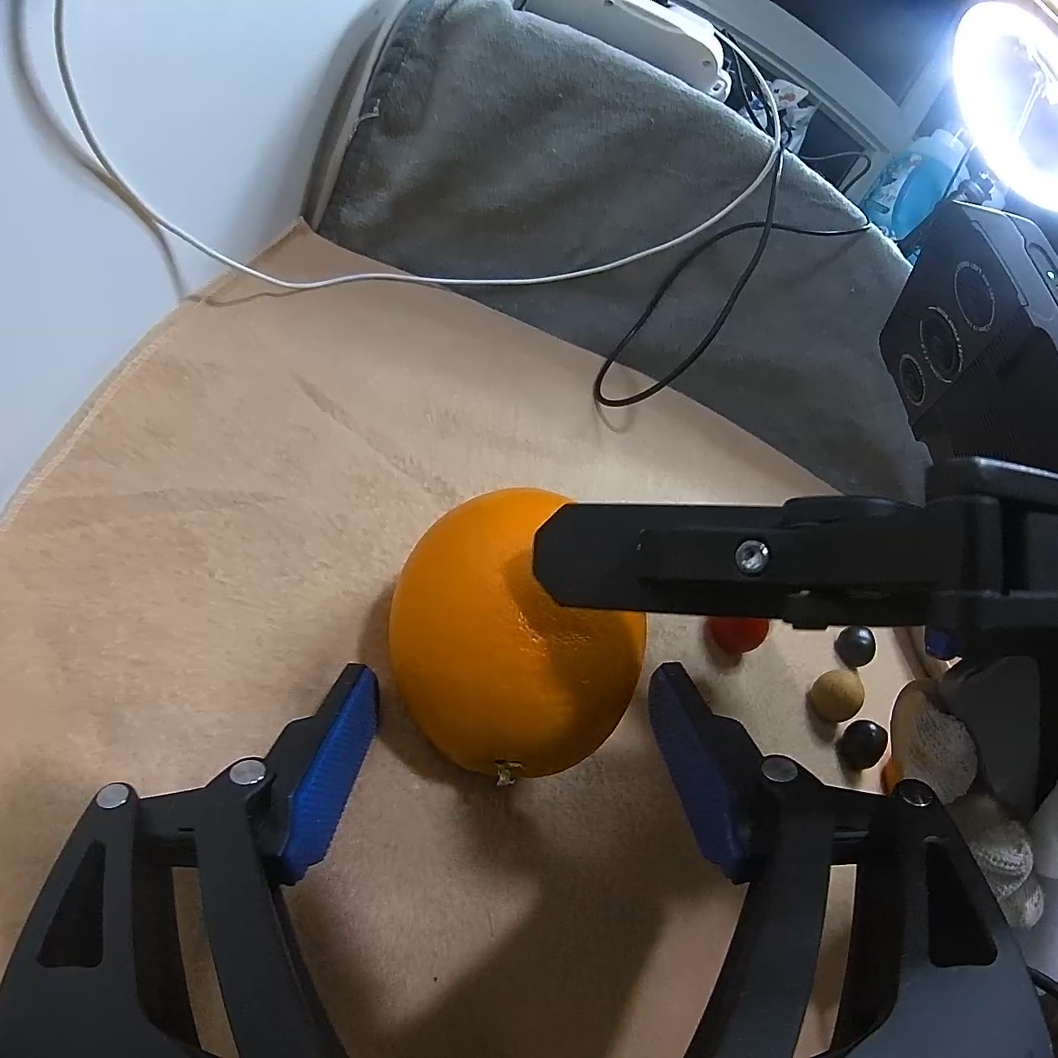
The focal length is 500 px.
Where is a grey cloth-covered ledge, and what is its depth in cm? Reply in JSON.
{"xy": [509, 145], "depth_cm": 21.5}
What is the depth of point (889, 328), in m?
0.127
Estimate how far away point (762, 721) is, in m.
0.176
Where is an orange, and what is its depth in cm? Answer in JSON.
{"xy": [514, 681], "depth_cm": 9.6}
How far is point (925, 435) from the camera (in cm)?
12.0
